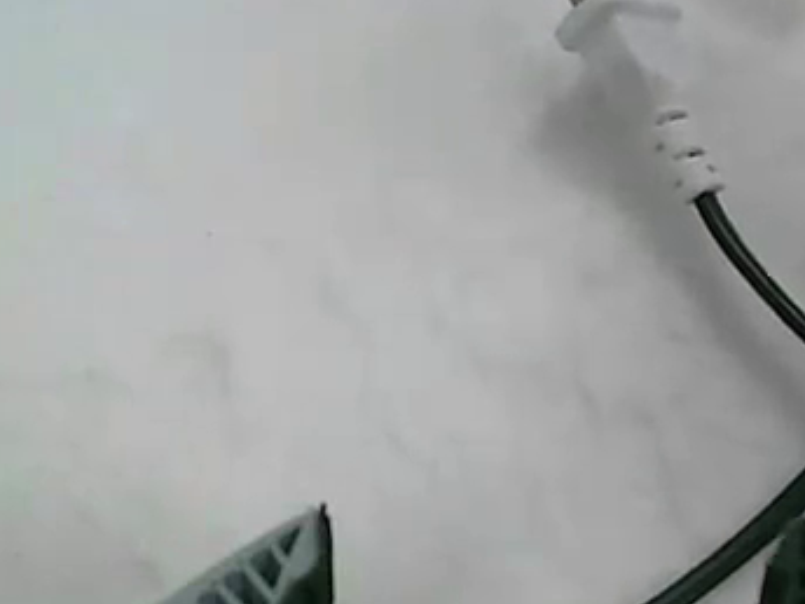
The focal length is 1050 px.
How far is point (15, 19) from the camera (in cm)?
23.7
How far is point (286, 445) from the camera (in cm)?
19.8
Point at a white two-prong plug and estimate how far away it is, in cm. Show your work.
Pixel: (623, 36)
Opposite edges: (605, 92), (680, 32)
Size in the image = sqrt((680 - 605)^2 + (92 - 32)^2) = 96 px
Actual size: about 1.8 cm
Depth = focal length * actual size / size in the image = 1050 * 1.8 / 96 = 19.7 cm
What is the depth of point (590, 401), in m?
0.19
